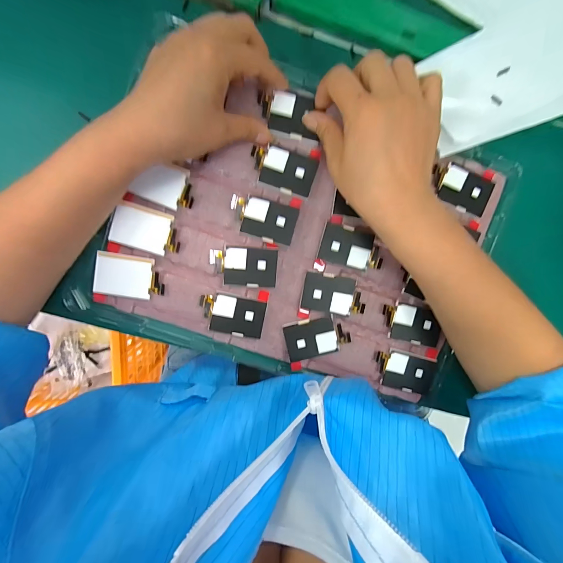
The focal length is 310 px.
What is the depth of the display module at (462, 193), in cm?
28.2
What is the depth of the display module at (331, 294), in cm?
28.6
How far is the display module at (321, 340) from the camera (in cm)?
28.8
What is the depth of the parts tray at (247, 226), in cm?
27.3
